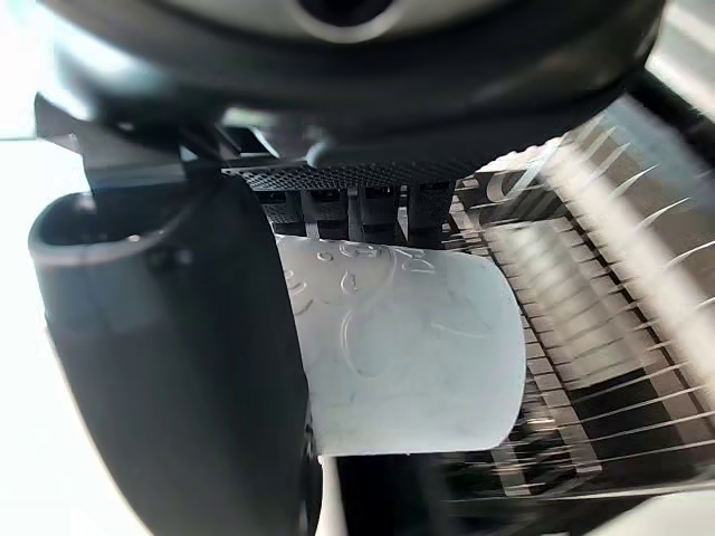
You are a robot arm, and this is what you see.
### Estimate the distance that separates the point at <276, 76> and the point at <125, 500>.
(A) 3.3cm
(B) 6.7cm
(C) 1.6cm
B

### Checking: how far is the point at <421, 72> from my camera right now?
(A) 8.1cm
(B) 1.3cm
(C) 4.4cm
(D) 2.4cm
C

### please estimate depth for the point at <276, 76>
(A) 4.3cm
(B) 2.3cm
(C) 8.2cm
A

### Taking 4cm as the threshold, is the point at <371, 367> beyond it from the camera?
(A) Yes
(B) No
A

